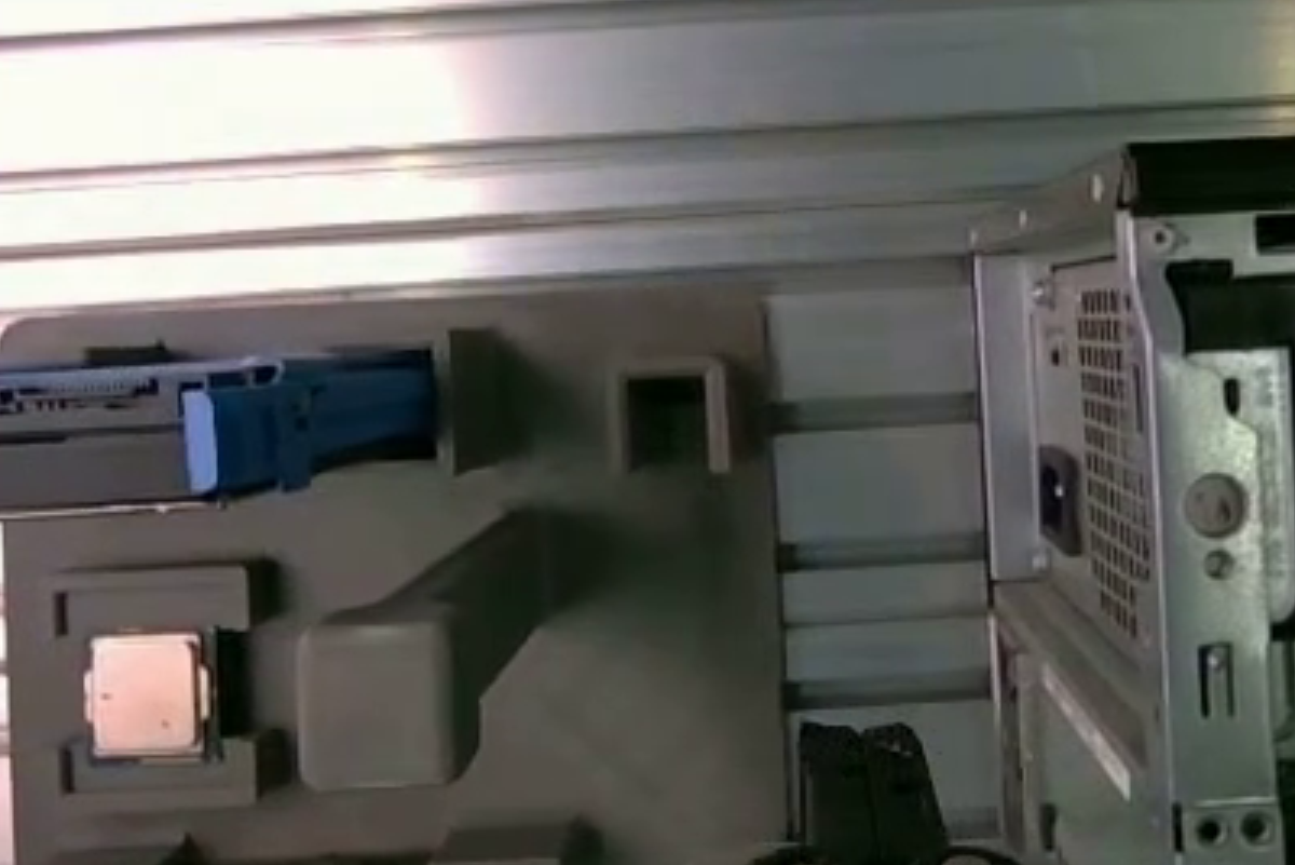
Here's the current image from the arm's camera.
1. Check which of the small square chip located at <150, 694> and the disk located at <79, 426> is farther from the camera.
small square chip
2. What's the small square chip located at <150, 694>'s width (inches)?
1.3
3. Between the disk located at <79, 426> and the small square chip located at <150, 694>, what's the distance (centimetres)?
16.6
